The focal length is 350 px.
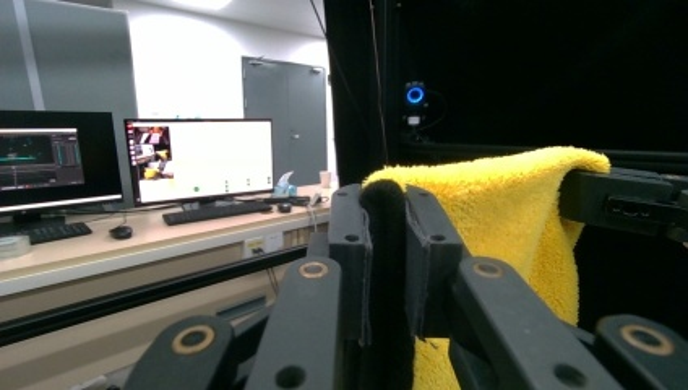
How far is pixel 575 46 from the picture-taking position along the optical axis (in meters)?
0.92

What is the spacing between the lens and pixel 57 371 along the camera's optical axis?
1.07 meters

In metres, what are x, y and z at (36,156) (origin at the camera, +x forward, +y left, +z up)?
(1.268, 1.119, 0.139)

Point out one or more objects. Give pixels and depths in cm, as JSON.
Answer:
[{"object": "desk", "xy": [99, 251], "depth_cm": 109.9}]

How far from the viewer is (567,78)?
3.115 feet

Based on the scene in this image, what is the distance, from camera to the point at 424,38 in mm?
1256

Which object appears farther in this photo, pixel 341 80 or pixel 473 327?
pixel 341 80

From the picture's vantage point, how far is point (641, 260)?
2.966ft

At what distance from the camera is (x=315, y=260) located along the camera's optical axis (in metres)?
0.07

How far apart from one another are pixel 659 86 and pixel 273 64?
15.146ft

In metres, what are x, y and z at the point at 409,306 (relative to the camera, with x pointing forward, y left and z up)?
(0.086, -0.016, -0.027)

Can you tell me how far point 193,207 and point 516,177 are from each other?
5.394 ft

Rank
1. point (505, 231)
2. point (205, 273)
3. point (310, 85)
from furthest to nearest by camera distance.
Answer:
point (310, 85), point (205, 273), point (505, 231)

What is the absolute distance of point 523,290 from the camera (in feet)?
0.21

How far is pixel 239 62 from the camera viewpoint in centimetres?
444.8

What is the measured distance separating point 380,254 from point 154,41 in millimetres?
4567

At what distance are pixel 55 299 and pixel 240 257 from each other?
56.6 cm
